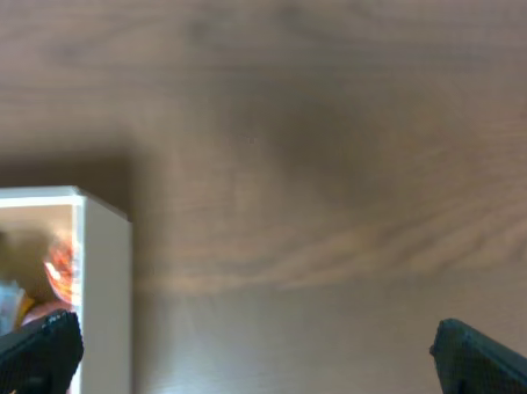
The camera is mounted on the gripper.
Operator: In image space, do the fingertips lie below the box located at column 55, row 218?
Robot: yes
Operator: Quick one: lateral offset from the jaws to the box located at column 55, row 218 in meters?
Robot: 0.154 left
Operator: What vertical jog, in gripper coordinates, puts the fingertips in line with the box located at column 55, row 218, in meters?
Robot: 0.056 down
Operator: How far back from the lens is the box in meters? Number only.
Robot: 0.288
